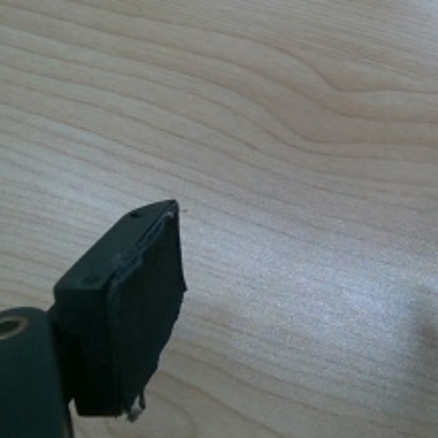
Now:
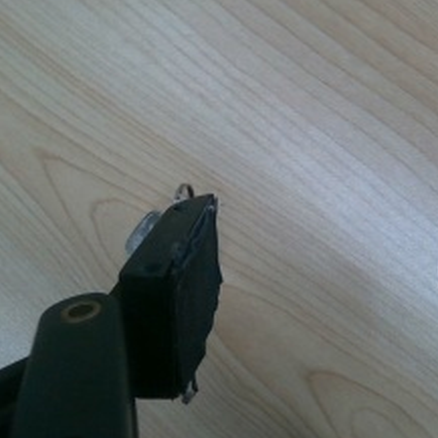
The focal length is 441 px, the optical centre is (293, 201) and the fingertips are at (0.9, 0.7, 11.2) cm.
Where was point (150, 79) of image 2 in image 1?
out of view
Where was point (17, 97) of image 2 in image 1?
out of view
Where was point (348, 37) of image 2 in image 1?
[62, 33]
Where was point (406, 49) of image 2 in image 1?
[123, 25]
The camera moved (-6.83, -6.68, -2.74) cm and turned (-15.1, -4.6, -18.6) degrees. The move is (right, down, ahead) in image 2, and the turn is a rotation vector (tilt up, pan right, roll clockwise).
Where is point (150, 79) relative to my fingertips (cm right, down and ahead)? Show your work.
Match in image 1: out of view, so can't triangulate
Depth ≈ 17.4 cm
Right of the camera = (x - centre x) · depth / focal length = (150 - 293) · 17.4 / 441 = -5.6 cm
Down from the camera = (y - centre y) · depth / focal length = (79 - 201) · 17.4 / 441 = -4.8 cm
Offset = (right, down, depth) - fingertips = (-5.6, -4.8, 17.4) - (0.9, 0.7, 11.2) = (-6.5, -5.5, 6.2) cm
Between the fingers? no
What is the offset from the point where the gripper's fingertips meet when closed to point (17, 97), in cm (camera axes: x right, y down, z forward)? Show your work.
Match in image 1: out of view, so can't triangulate
Depth ≈ 17.2 cm
Right of the camera = (x - centre x) · depth / focal length = (17 - 293) · 17.2 / 441 = -10.8 cm
Down from the camera = (y - centre y) · depth / focal length = (97 - 201) · 17.2 / 441 = -4.1 cm
Offset = (right, down, depth) - fingertips = (-10.8, -4.1, 17.2) - (0.9, 0.7, 11.2) = (-11.7, -4.8, 6.0) cm
Between the fingers? no
